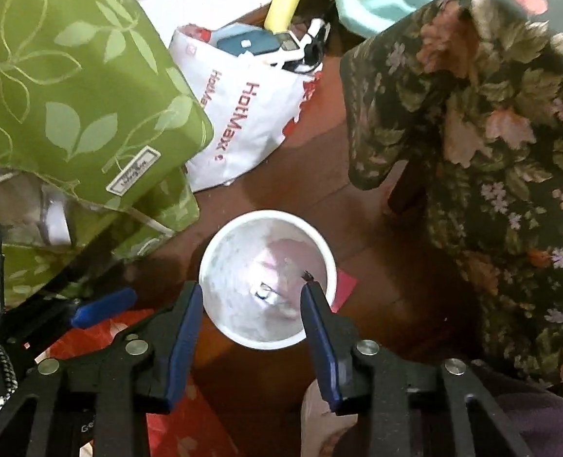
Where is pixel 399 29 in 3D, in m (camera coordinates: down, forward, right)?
(-0.144, 0.174, 0.092)

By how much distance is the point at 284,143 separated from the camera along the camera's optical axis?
62.8 cm

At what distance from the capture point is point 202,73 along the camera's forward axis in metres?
0.428

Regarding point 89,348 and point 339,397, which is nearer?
point 339,397

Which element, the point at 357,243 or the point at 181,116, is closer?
the point at 181,116

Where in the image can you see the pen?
(308, 276)

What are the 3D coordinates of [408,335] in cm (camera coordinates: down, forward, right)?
(20.4, 51.6, 24.7)

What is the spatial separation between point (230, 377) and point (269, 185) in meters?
0.409

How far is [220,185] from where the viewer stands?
0.638m

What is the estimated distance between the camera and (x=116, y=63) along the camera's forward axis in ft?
0.515

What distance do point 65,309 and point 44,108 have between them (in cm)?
13.9

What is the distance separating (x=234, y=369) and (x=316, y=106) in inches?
23.31

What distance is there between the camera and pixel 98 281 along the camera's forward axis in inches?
25.77

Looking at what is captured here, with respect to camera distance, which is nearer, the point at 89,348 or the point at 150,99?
the point at 150,99

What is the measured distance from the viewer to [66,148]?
177mm

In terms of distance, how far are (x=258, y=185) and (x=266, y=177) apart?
0.083 feet

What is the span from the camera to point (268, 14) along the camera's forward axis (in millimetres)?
622

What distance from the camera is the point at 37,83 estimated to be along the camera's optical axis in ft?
0.403
